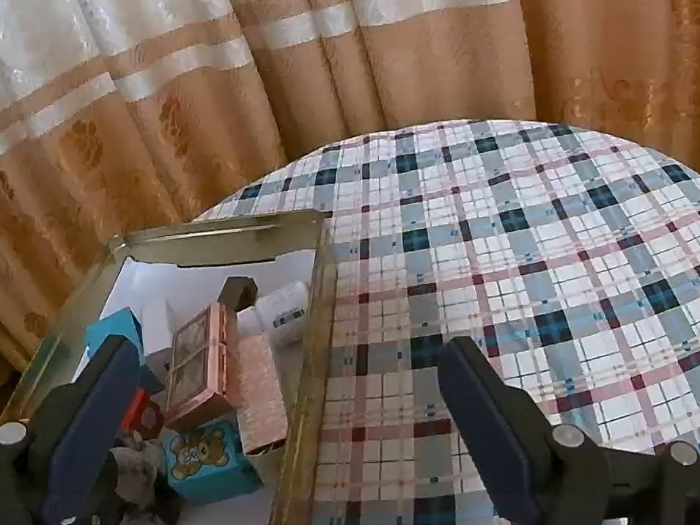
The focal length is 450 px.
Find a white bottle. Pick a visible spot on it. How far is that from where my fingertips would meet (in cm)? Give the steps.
Where the fingertips would meet: at (290, 343), depth ~ 12.9 cm
White bottle: at (279, 314), depth ~ 27.3 cm
Forward = object depth - fingertip depth = 27.3 - 12.9 = 14.4 cm
Right of the fingertips ~ -0.5 cm
Down from the fingertips ~ 2.2 cm
Straight-line distance = sqrt(forward**2 + right**2 + down**2) = sqrt(14.4**2 + (-0.5)**2 + 2.2**2) = 14.6 cm
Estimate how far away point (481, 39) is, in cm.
42.6
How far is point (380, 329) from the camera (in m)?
0.290
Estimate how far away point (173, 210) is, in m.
0.775
